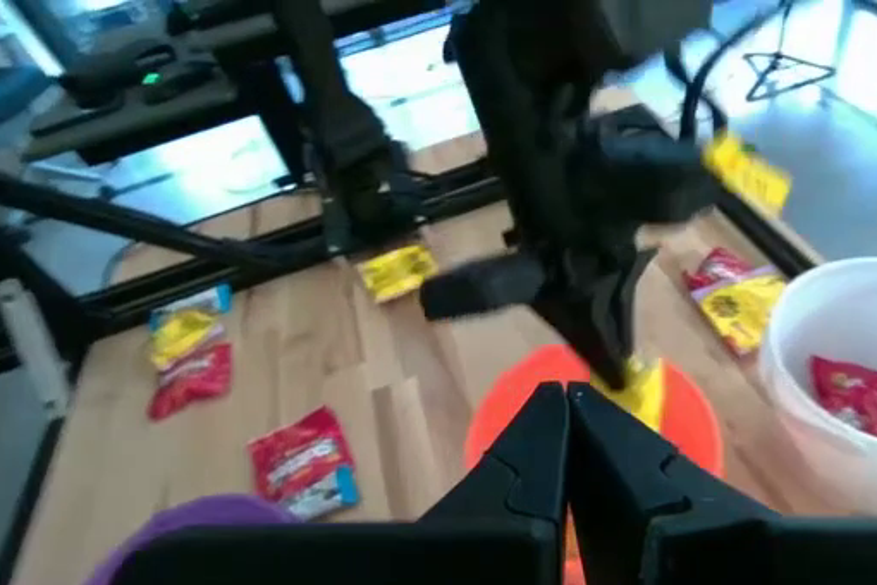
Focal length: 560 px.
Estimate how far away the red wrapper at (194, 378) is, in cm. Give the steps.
Physical size ≈ 7.8 cm
Opposite edges: (155, 394), (231, 364)
Size in the image = √((231 − 155)² + (394 − 364)²) = 82 px
Depth = focal length × physical size / size in the image = 560 × 7.8 / 82 = 53.3 cm
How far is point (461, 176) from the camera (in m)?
0.716
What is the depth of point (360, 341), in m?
0.572
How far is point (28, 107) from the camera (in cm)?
244.5
